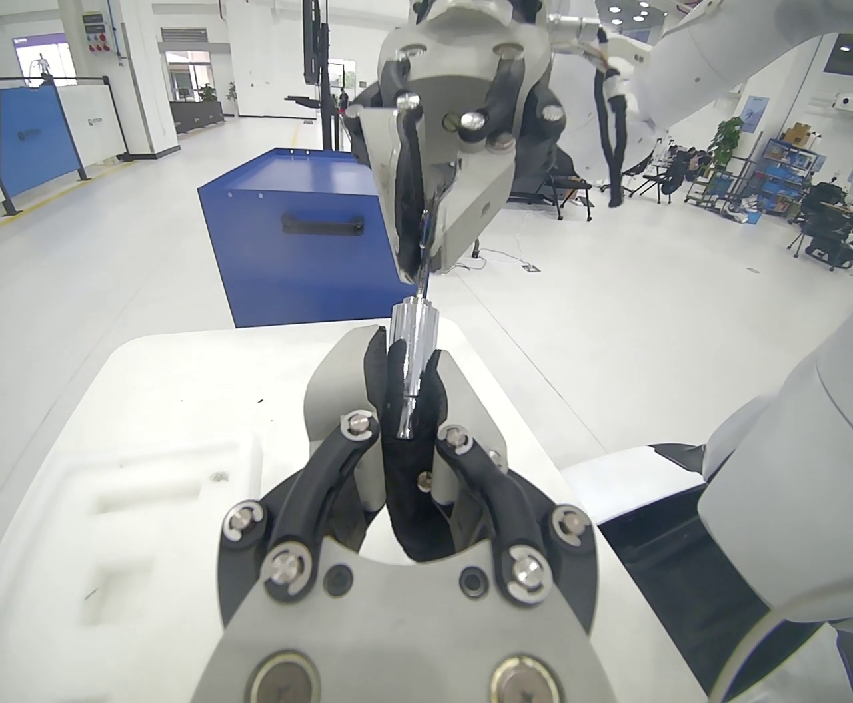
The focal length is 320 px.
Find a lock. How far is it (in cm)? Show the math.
Pixel: (414, 346)
Edges: (403, 438), (416, 294)
Size in the image = sqrt((416 - 403)**2 + (438 - 294)**2) = 145 px
Actual size ~ 5.2 cm
Distance from the camera = focal length * actual size / size in the image = 320 * 5.2 / 145 = 11.5 cm
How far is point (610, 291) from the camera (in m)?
2.370
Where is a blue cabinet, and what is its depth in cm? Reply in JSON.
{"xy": [301, 254], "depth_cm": 58.5}
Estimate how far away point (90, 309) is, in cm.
159.1
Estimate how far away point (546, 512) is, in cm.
7.6
